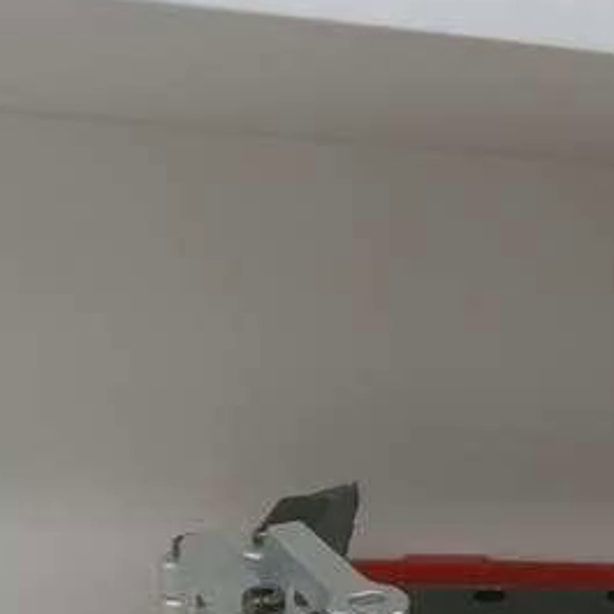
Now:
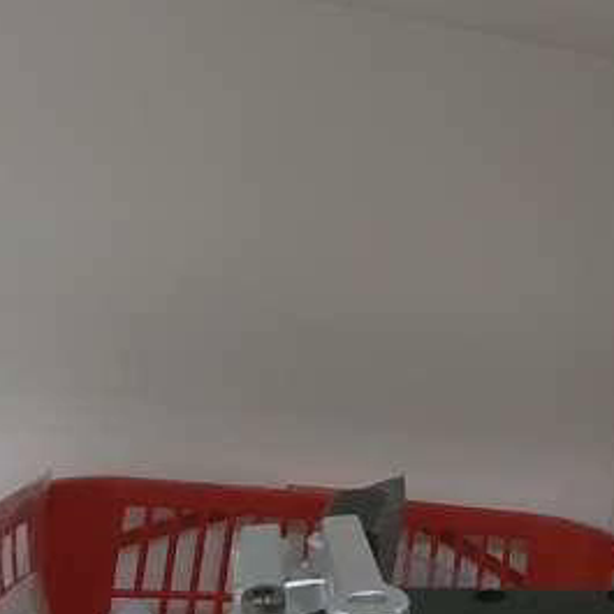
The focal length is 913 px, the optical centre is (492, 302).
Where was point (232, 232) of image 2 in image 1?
[346, 346]
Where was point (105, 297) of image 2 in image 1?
[246, 409]
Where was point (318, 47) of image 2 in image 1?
[406, 185]
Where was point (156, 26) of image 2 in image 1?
[273, 181]
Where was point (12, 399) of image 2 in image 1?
[176, 500]
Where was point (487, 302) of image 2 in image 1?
[561, 385]
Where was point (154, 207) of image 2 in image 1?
[280, 331]
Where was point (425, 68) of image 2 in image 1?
[496, 193]
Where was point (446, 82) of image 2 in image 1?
[514, 203]
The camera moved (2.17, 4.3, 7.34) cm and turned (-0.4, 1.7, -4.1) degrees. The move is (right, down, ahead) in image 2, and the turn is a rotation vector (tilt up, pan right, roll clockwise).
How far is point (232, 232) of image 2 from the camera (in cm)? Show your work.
In image 1: (346, 346)
Lens distortion: small
Corrected for the turn = (346, 346) rotated by (0.4, -1.7, 4.1) degrees = (316, 328)
Parallax in y = 328 - 232 = 96 px
Pixels from centre = 328 - 302 = 26 px
Depth = (focal length × move down - pixels from centre × move ahead) / parallax = (913 × 4.3 - 26 × 7.34) / 96 = (3925.9 - 190.84) / 96 = 3735.06 / 96 = 38.9 cm
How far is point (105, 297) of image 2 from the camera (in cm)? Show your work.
In image 1: (246, 409)
Lens distortion: small
Corrected for the turn = (246, 409) rotated by (0.4, -1.7, 4.1) degrees = (210, 384)
Parallax in x = 210 - 105 = 105 px
Pixels from centre = 210 - 492 = -282 px
Depth = (focal length × move right - pixels from centre × move ahead) / parallax = (913 × 2.17 - (-282) × 7.34) / 105 = (1981.21 - (-2069.88)) / 105 = 4051.09 / 105 = 38.6 cm
